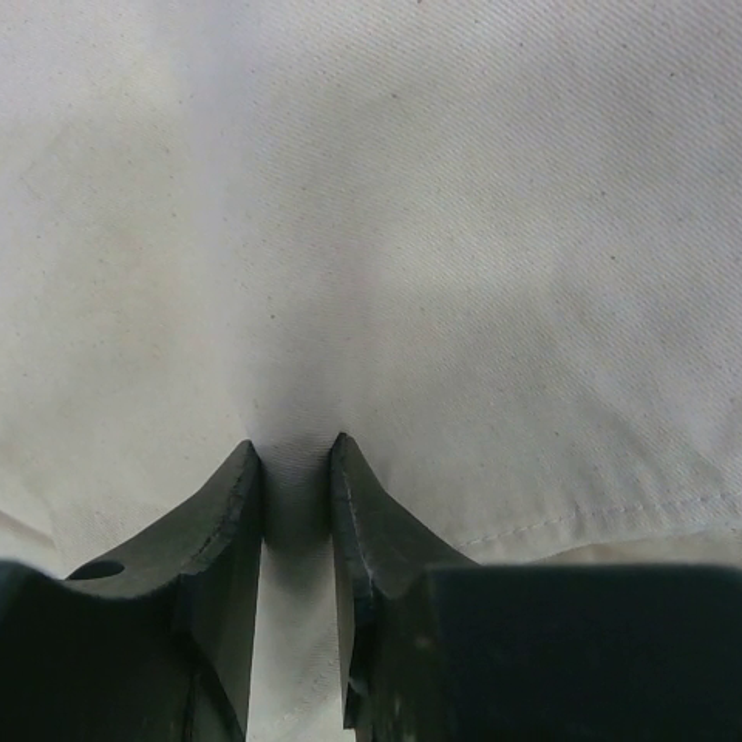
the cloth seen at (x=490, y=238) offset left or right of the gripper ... right by 41mm
